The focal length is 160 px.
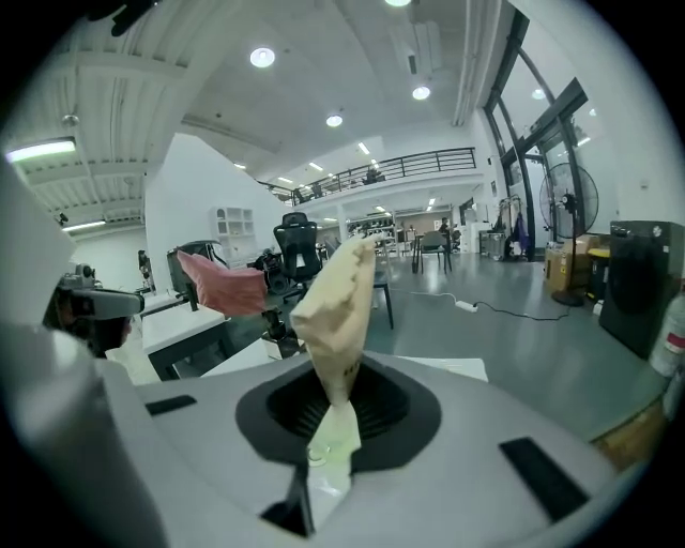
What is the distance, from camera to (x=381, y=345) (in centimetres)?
107.8

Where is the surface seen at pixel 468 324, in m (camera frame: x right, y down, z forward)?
(1.004, 0.426, 1.072)

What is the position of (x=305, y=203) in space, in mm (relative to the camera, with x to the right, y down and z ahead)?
(-1570, -2856, 6408)

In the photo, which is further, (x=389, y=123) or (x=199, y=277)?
(x=389, y=123)

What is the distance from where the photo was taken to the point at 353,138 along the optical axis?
17.488 ft

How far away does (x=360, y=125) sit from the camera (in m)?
4.685

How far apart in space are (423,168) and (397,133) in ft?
6.213

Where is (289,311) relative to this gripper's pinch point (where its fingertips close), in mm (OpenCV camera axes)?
(-630, 427, 1738)

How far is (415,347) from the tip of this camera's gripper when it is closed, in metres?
1.110

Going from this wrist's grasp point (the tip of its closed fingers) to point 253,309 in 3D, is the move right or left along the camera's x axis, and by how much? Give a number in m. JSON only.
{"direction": "left", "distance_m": 0.762}

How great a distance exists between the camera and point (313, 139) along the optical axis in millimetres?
5398

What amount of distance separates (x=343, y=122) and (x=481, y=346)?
699.6 centimetres

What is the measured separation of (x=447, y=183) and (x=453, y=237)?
2.225 meters

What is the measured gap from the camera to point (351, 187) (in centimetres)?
564.8

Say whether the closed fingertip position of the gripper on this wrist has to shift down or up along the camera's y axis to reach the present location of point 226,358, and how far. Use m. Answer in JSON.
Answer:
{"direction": "down", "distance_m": 0.395}

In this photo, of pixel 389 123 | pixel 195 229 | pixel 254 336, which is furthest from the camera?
pixel 389 123

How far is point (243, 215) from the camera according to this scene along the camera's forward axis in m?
3.239

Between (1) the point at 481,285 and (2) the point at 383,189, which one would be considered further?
(2) the point at 383,189

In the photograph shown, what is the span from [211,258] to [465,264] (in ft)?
14.879

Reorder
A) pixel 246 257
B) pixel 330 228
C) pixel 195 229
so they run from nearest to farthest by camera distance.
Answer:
pixel 195 229, pixel 246 257, pixel 330 228

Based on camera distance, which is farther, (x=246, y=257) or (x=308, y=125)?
(x=308, y=125)

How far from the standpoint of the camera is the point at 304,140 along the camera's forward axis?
5422 millimetres

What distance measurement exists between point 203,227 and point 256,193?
66.24 inches

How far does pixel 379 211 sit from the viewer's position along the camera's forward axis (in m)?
6.563

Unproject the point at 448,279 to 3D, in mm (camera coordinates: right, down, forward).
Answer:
(1623, 124, 2217)

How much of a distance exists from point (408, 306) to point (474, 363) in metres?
1.436

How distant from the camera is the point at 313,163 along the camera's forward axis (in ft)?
22.082
